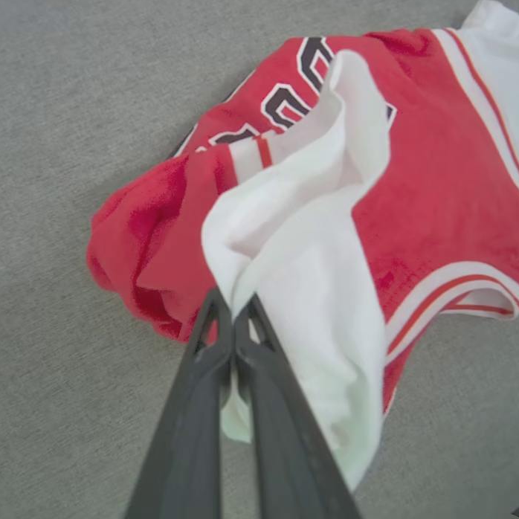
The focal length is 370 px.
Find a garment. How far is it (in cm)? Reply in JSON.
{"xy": [419, 235], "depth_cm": 19.3}
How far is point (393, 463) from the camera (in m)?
0.215
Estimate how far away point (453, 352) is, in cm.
22.4
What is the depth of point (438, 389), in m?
0.222
